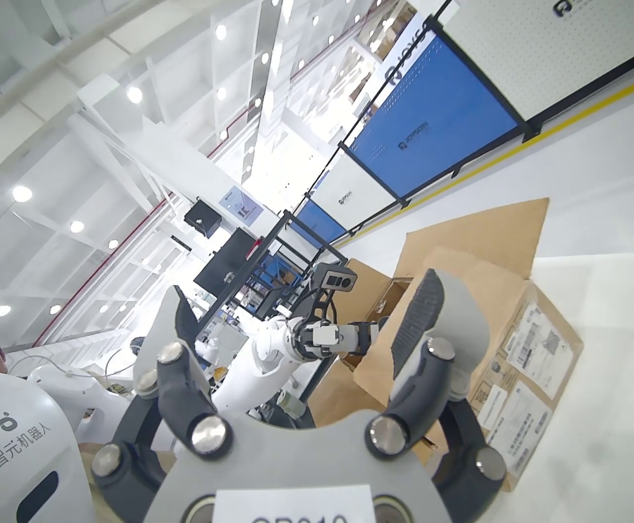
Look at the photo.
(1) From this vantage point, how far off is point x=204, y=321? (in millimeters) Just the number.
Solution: 865
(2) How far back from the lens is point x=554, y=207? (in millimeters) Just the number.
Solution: 1191
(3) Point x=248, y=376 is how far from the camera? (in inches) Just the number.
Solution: 19.1
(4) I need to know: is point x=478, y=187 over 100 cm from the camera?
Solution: yes
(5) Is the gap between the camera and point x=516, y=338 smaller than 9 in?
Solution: no
